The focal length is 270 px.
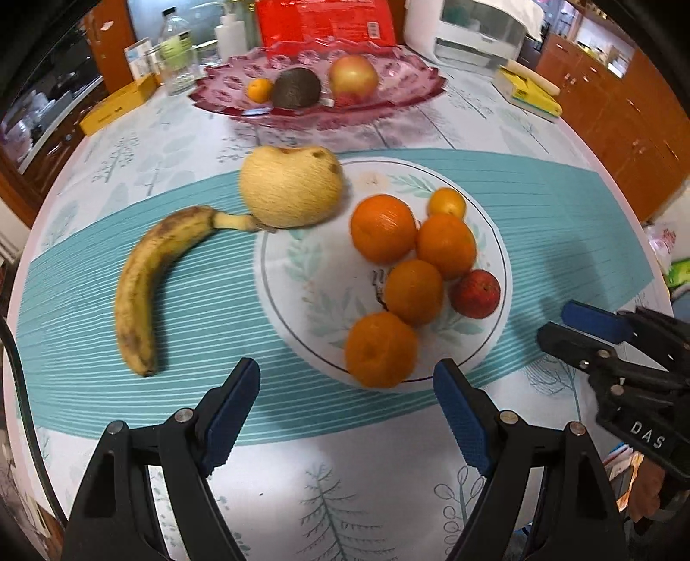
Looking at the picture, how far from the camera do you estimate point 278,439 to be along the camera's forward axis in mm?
138

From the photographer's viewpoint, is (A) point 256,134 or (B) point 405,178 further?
(A) point 256,134

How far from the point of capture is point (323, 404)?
14.7cm

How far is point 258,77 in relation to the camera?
10.00 inches

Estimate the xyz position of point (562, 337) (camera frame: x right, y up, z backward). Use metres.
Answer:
(0.122, -0.025, -0.109)

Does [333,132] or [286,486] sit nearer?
[286,486]

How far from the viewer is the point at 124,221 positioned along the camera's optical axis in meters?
0.196

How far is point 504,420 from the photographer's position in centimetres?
6.6

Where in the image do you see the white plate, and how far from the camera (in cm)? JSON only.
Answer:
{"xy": [298, 276], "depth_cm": 17.9}

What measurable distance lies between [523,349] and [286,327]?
0.568ft

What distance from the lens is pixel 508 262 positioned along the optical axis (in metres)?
0.192

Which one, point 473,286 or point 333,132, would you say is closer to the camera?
point 473,286

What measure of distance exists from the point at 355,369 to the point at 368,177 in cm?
16.7

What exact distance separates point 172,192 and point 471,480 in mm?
348

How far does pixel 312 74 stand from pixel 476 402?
0.323m

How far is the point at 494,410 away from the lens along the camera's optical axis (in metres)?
0.072

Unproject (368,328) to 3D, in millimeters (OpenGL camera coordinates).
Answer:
(13, -18, -134)

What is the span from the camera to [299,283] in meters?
0.177
